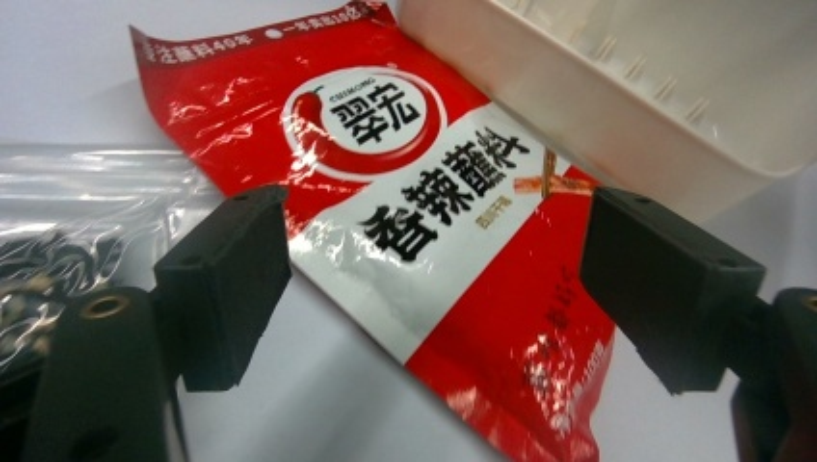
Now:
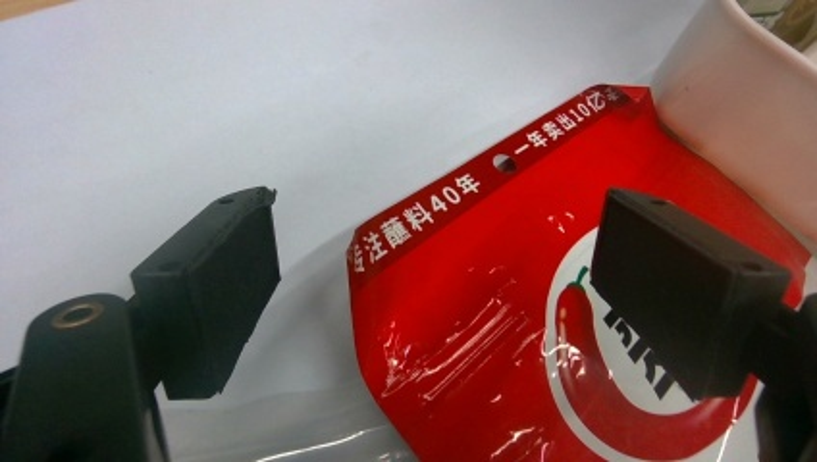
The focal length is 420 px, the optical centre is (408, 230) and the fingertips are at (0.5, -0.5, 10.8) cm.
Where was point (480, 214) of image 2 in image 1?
[251, 55]
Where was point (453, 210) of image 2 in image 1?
[230, 50]
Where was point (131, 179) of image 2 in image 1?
out of view
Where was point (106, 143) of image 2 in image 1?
out of view
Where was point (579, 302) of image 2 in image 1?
[314, 100]
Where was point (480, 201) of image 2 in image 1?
[252, 48]
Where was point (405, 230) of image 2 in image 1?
[192, 54]
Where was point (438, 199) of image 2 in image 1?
[219, 43]
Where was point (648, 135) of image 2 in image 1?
[389, 34]
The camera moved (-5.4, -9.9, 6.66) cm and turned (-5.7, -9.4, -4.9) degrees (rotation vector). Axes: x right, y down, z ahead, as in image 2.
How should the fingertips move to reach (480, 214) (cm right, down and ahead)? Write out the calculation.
Match in image 1: (251, 55)
Lens distortion: small
Without the rotation = (251, 55) rotated by (5.7, 9.4, 4.9) degrees = (337, 3)
Parallax in y = 3 - 214 = -211 px
Pixels from centre = 3 - 230 = -227 px
Depth = (focal length * move down - pixels from centre * move ahead) / parallax = (420 * (-9.9) - (-227) * 6.66) / (-211) = (-4158 - (-1511.82)) / (-211) = -2646.18 / (-211) = 12.5 cm
Right of the camera = (x - centre x) * depth / focal length = (480 - 408) * 12.5 / 420 = 2.1 cm
Down from the camera = (y - centre y) * depth / focal length = (214 - 230) * 12.5 / 420 = -0.5 cm
Offset = (right, down, depth) - fingertips = (2.1, -0.5, 12.5) - (0.5, -0.5, 10.8) = (1.6, 0.0, 1.7) cm
Between the fingers? no
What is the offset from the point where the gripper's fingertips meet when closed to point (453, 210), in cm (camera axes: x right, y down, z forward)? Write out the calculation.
Match in image 1: (230, 50)
Lens distortion: small
Without the rotation = (230, 50) rotated by (5.7, 9.4, 4.9) degrees = (317, -3)
Parallax in y = -3 - 210 = -213 px
Pixels from centre = -3 - 230 = -233 px
Depth = (focal length * move down - pixels from centre * move ahead) / parallax = (420 * (-9.9) - (-233) * 6.66) / (-213) = (-4158 - (-1551.78)) / (-213) = -2606.22 / (-213) = 12.2 cm
Right of the camera = (x - centre x) * depth / focal length = (453 - 408) * 12.2 / 420 = 1.3 cm
Down from the camera = (y - centre y) * depth / focal length = (210 - 230) * 12.2 / 420 = -0.6 cm
Offset = (right, down, depth) - fingertips = (1.3, -0.6, 12.2) - (0.5, -0.5, 10.8) = (0.8, -0.1, 1.4) cm
Between the fingers? maybe
